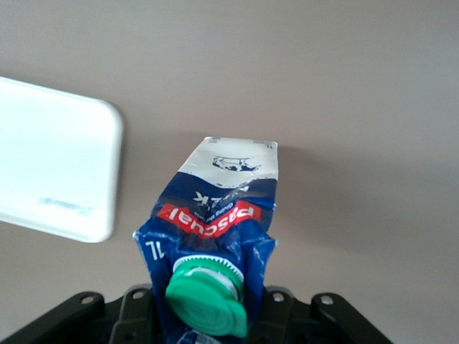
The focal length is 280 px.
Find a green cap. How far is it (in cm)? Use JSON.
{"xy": [206, 302], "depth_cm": 11.1}
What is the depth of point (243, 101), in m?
0.349
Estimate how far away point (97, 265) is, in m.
0.445
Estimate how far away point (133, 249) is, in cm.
42.9
